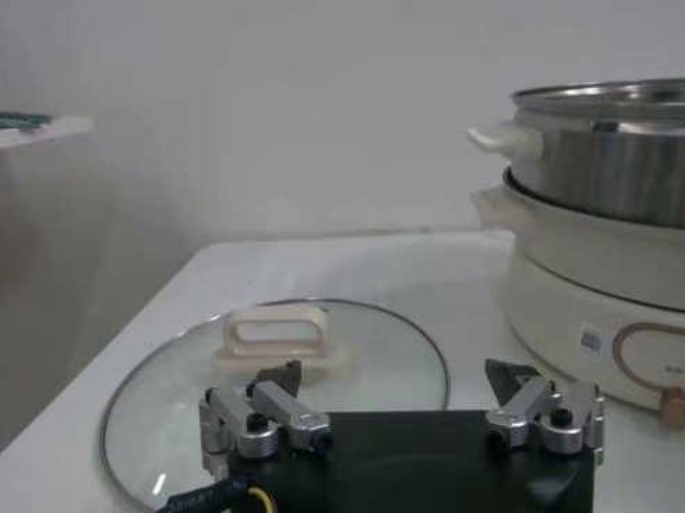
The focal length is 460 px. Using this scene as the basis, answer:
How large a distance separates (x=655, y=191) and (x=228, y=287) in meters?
0.47

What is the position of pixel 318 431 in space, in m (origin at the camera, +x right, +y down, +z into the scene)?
(-0.008, 0.060, 0.157)

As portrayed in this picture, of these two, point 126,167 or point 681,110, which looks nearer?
point 681,110

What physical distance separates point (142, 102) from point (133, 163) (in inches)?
3.70

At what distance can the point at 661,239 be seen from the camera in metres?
0.27

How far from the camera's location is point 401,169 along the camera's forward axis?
0.68 metres

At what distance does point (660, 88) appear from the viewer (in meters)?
0.45

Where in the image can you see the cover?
(275,365)

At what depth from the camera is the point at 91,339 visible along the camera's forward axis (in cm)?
83.6

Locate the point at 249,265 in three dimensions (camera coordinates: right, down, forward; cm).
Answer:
(-13.0, 1.3, 65.5)

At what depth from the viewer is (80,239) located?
768 mm

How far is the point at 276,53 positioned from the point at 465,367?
486 mm

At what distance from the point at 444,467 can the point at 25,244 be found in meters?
0.84

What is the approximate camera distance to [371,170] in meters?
0.69

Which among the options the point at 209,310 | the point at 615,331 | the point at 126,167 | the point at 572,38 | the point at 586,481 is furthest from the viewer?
the point at 126,167

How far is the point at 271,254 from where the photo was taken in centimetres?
68.9

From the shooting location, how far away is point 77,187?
2.410 feet

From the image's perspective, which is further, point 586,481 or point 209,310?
point 209,310
